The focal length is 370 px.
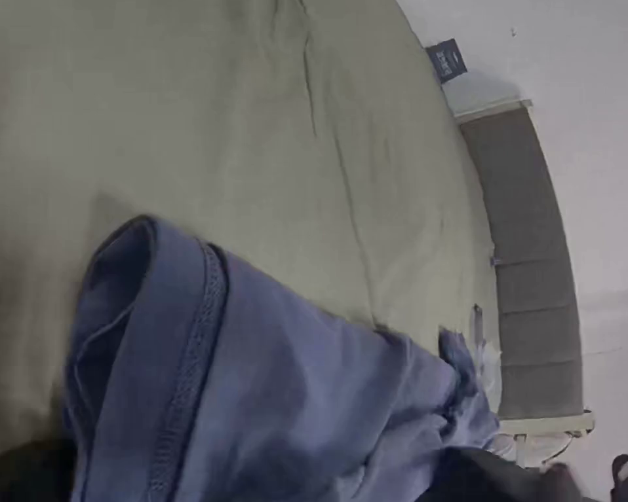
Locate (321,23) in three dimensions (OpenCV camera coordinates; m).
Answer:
(0.012, -0.203, 0.294)

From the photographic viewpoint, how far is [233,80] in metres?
0.169

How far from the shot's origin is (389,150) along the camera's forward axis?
15.19 inches

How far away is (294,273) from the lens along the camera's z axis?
18.7 cm

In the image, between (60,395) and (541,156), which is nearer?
(60,395)

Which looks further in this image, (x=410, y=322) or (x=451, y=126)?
(x=451, y=126)

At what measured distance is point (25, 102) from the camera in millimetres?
82

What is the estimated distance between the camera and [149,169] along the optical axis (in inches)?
4.74

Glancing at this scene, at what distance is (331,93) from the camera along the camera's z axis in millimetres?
273

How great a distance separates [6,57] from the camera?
0.250ft

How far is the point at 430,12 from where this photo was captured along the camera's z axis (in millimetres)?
1034

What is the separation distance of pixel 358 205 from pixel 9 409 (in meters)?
0.248

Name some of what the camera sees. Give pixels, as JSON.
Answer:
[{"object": "shirt", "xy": [212, 460]}]

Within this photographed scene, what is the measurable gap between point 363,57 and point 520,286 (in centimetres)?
96.0

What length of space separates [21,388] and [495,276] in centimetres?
123.9

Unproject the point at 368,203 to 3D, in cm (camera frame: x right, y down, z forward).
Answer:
(4.4, -3.8, 29.7)

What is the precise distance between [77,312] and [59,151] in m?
0.049

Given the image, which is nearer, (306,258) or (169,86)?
(169,86)
